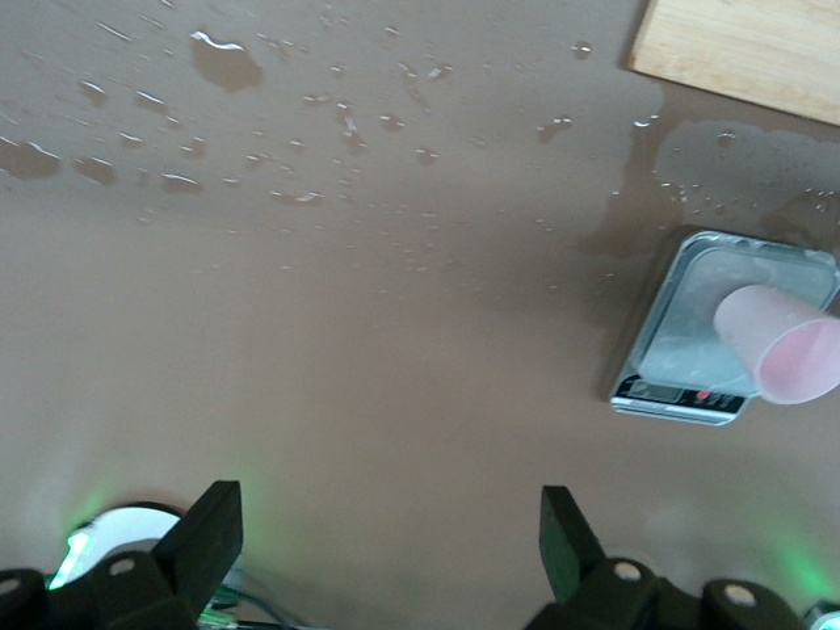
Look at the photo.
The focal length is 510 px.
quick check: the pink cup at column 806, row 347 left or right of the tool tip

right

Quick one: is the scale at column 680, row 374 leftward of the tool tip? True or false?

false

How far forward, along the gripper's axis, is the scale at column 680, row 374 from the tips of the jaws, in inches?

12.8 inches

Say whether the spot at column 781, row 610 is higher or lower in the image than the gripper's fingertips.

lower

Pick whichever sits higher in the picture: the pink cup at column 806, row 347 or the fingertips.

the pink cup at column 806, row 347

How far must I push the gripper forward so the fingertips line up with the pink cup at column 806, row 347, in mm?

253 millimeters

